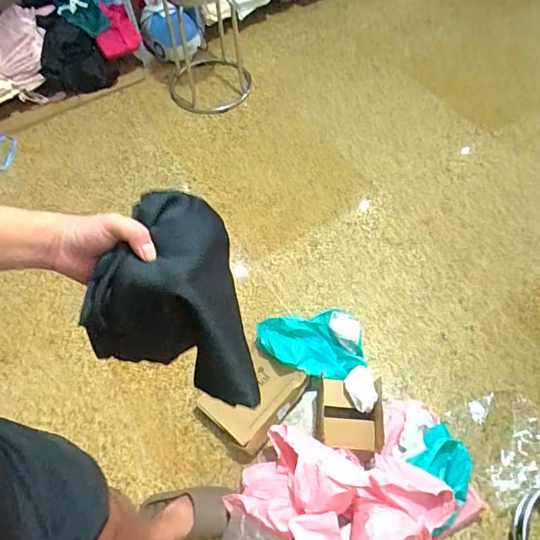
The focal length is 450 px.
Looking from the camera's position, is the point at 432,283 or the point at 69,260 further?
the point at 432,283

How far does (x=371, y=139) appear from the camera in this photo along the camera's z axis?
1.905m

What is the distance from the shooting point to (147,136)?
2027mm

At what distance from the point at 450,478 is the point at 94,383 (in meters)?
1.067

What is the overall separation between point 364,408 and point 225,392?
30.87 inches

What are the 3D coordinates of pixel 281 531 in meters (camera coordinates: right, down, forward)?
(0.026, 0.614, 1.062)

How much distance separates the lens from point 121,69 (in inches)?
80.02

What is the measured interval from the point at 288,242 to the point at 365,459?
0.795 m

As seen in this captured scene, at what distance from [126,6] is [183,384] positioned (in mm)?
1721

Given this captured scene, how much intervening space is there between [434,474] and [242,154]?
1.406 meters

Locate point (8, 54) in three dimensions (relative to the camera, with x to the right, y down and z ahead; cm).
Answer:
(-106.8, -87.9, 184.3)

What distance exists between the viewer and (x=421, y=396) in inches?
53.98

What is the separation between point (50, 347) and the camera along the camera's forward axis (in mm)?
1501

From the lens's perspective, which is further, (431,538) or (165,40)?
(165,40)

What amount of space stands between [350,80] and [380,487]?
5.679 feet

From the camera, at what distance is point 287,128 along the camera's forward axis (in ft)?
6.541

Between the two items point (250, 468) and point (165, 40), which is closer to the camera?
point (250, 468)

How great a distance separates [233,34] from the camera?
2.117m

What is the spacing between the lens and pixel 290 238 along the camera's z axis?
171.1cm

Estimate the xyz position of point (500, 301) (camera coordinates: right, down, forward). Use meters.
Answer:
(0.763, 0.105, 1.496)

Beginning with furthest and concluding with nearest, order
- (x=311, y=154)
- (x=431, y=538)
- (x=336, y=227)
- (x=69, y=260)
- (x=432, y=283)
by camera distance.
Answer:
1. (x=311, y=154)
2. (x=336, y=227)
3. (x=432, y=283)
4. (x=431, y=538)
5. (x=69, y=260)

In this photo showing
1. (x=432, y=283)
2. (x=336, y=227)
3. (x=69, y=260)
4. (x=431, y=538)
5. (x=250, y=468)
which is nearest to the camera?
(x=69, y=260)

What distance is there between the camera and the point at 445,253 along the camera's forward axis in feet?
5.270
